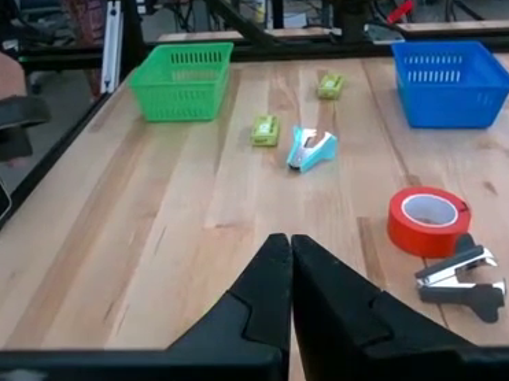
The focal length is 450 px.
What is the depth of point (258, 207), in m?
0.41
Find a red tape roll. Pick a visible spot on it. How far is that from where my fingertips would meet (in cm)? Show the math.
Where the fingertips would meet: pixel (298, 260), depth ≈ 10.9 cm
Red tape roll: pixel (430, 214), depth ≈ 35.6 cm
Forward = object depth - fingertip depth = 35.6 - 10.9 = 24.7 cm
Right of the fingertips ≈ 12.9 cm
Down from the fingertips ≈ 0.5 cm
Straight-line distance = √(forward² + right² + down²) = √(24.7² + 12.9² + 0.5²) = 27.9 cm
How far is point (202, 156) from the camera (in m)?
0.49
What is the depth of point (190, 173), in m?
0.46
